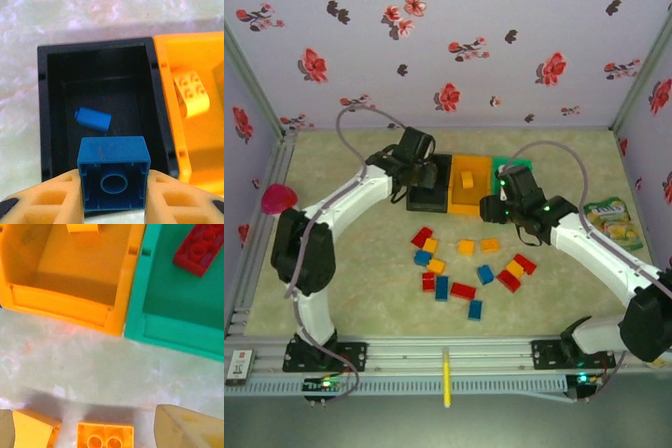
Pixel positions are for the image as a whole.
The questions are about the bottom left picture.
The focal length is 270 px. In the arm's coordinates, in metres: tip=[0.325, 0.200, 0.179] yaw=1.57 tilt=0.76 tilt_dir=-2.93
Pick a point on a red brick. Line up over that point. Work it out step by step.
Red brick: pixel (206, 239)
Where the gripper would land: (120, 406)
Gap right in the picture: about 0.092 m
Gap up in the picture: about 0.146 m
Picture right, in the arm's axes = (cos(yaw), sin(yaw)) = (cos(1.57), sin(1.57)) = (0.001, 1.000)
Picture up, in the arm's axes = (-sin(yaw), cos(yaw)) = (-1.000, 0.001)
Move = gap right * picture right + gap up * picture up = 0.092 * (0.001, 1.000) + 0.146 * (-1.000, 0.001) = (-0.146, 0.092) m
Target = tip + move = (0.325, 0.200) + (-0.146, 0.092) = (0.179, 0.292) m
Distance to move = sqrt((-0.146)^2 + 0.092^2) = 0.173 m
Lined up before the move (within 0.02 m)? 0.173 >= 0.02, so no
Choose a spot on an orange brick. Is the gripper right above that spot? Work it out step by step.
Orange brick: pixel (104, 444)
Where the gripper would land: (120, 406)
Gap right in the picture: about -0.014 m
Gap up in the picture: about -0.030 m
Picture right, in the arm's axes = (cos(yaw), sin(yaw)) = (cos(1.57), sin(1.57)) = (0.001, 1.000)
Picture up, in the arm's axes = (-sin(yaw), cos(yaw)) = (-1.000, 0.001)
Move = gap right * picture right + gap up * picture up = -0.014 * (0.001, 1.000) + (-0.030) * (-1.000, 0.001) = (0.030, -0.014) m
Target = tip + move = (0.325, 0.200) + (0.030, -0.014) = (0.355, 0.186) m
Distance to move = sqrt(0.030^2 + (-0.014)^2) = 0.033 m
Lined up (within 0.02 m)? 0.033 >= 0.02, so no
